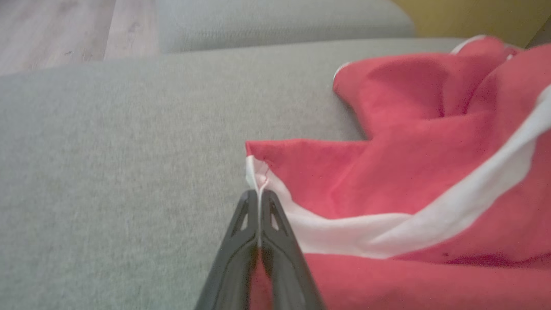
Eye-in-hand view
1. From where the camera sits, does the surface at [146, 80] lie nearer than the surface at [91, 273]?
no
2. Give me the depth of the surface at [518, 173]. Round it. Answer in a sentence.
It's roughly 0.11 m from the lens.
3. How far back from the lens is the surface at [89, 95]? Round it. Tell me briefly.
Looks like 0.21 m.
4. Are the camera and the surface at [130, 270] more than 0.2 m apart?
no
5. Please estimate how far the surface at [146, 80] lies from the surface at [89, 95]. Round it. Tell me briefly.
Roughly 0.05 m.
